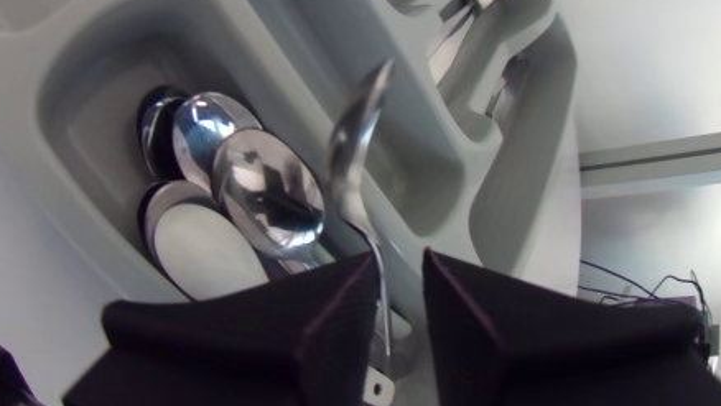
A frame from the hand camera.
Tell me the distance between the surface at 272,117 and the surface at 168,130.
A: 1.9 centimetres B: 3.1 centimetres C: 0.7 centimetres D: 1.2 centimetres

B

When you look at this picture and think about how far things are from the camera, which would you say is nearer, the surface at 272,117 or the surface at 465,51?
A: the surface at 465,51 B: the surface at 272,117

B

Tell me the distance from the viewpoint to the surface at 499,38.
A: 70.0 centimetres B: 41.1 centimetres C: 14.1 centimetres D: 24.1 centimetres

D

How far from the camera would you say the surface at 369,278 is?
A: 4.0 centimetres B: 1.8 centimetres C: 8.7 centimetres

C

